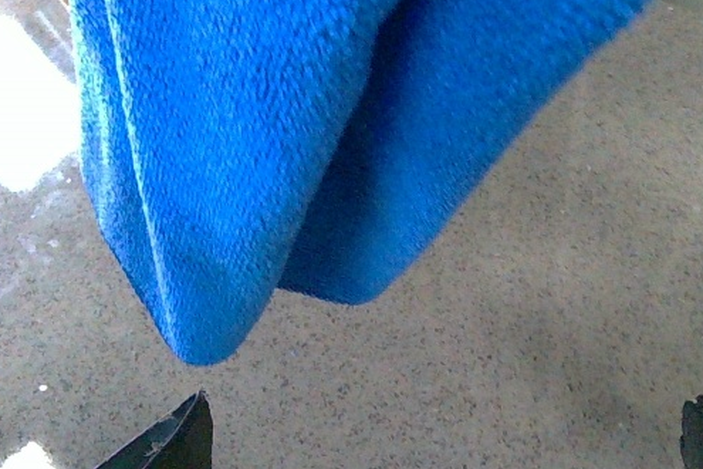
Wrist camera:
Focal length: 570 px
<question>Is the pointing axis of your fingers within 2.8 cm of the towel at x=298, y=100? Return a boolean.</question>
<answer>False</answer>
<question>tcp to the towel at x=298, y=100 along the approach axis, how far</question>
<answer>15 mm.</answer>
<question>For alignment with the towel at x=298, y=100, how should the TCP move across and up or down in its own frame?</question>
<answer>Left by 22 mm and up by 50 mm.</answer>
